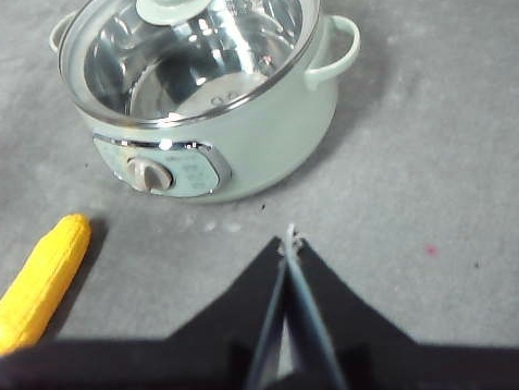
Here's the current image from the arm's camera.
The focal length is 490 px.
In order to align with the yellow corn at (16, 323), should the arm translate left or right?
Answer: left
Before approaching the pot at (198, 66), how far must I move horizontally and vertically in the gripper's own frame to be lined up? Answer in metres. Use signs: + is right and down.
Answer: -0.10, 0.04
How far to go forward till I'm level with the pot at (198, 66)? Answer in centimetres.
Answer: 43
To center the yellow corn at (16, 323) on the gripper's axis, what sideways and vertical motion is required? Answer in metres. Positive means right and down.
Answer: -0.23, 0.21
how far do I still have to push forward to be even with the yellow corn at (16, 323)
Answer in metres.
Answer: 0.21
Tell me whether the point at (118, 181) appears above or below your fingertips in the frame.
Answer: above
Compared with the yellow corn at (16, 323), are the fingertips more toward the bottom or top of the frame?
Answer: top
